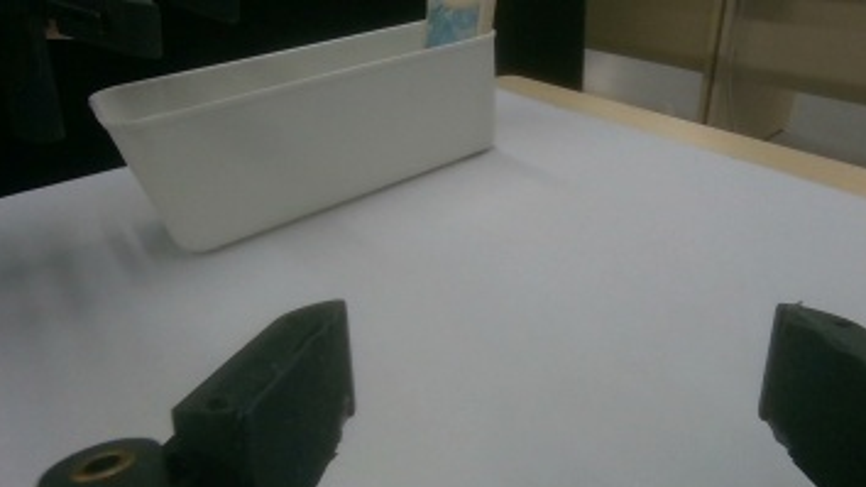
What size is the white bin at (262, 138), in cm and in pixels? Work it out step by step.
Actual size ≈ 25.7 cm
Opposite edges: (136, 173), (493, 97)
Size in the image = √((493 − 136)² + (173 − 97)²) = 365 px
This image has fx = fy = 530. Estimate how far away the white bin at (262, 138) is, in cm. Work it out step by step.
Depth = focal length × actual size ÷ size in the image = 530 × 25.7 ÷ 365 = 37.3 cm
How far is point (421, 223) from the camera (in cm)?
37.5
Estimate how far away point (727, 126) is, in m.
1.851
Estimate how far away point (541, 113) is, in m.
0.532
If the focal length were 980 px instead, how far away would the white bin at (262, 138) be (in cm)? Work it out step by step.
Depth = focal length × actual size ÷ size in the image = 980 × 25.7 ÷ 365 = 69.0 cm
